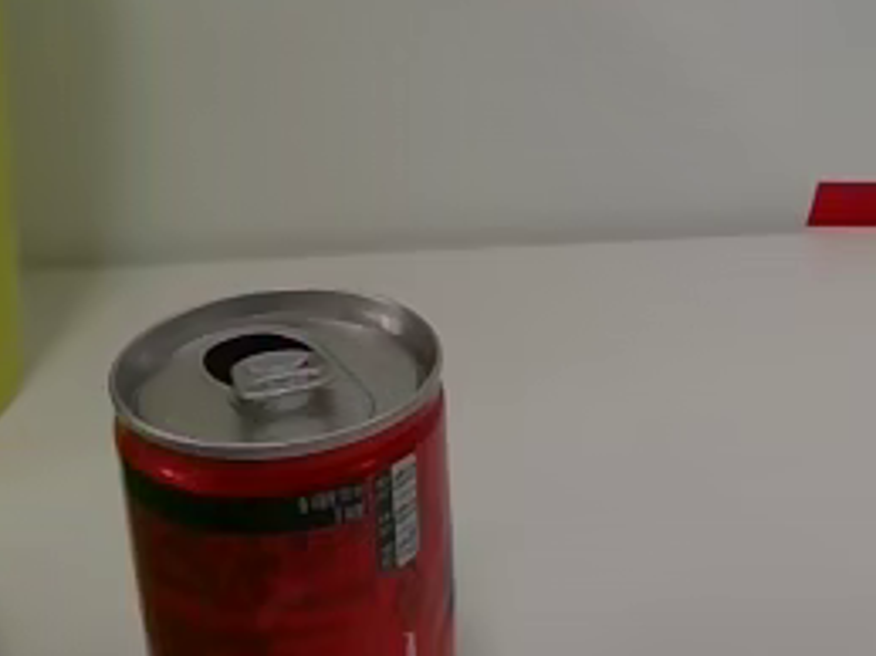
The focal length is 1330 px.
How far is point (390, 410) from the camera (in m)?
0.20
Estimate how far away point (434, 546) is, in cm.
21.4
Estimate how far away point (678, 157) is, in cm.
50.9
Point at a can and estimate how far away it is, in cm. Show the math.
Position in the image: (289, 620)
Edge pixels: (146, 628), (454, 606)
Size in the image = √((454 − 146)² + (628 − 606)²) = 309 px
Physical size ≈ 5.0 cm
Distance = focal length × physical size / size in the image = 1330 × 5.0 / 309 = 21.5 cm
